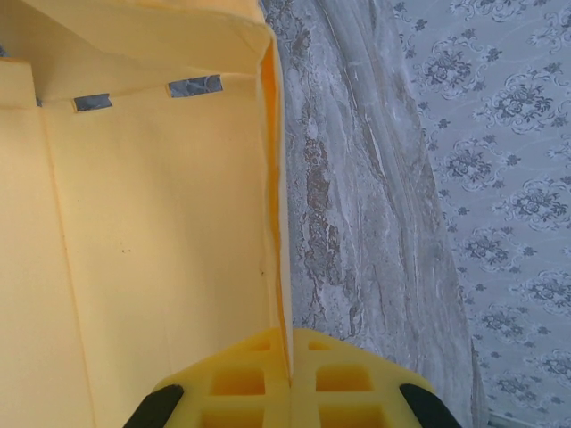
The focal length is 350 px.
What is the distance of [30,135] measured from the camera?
5.18 inches

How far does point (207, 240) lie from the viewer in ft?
0.536

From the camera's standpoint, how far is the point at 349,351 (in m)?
0.077

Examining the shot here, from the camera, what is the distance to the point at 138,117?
149 mm

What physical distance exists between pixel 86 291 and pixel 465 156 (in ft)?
1.376

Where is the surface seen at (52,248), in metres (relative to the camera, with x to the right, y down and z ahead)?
(-0.092, 0.013, 0.136)

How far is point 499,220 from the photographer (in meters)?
0.425

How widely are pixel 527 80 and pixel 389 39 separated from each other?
14.6cm

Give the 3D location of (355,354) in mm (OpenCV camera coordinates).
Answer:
(15, 30, 75)

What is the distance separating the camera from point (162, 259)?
0.517 ft

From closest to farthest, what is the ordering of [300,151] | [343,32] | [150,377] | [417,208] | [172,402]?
[172,402] → [150,377] → [300,151] → [343,32] → [417,208]

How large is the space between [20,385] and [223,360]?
10.9 centimetres

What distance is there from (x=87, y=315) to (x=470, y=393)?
1.671 ft

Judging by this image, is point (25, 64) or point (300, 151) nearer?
point (25, 64)

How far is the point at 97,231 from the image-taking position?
0.146 meters

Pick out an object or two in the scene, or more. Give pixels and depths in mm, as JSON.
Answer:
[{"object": "wall", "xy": [513, 169], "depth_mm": 392}]

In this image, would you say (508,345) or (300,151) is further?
(508,345)

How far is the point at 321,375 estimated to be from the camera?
0.233 ft
